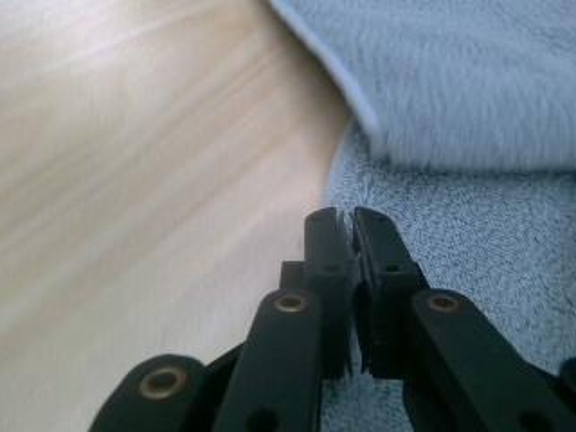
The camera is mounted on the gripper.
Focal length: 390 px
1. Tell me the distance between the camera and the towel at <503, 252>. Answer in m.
I'd say 0.123m.
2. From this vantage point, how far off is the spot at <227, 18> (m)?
It's roughly 0.172m from the lens.
